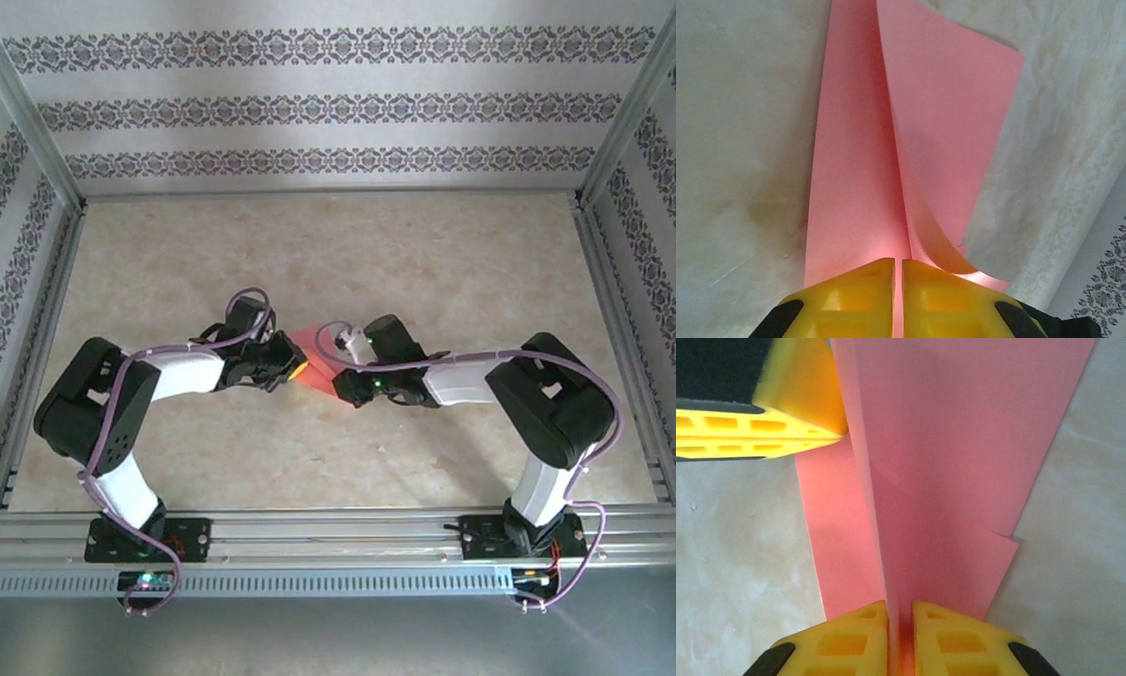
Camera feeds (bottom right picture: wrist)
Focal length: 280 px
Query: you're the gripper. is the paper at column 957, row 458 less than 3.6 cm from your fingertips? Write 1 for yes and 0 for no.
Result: 0
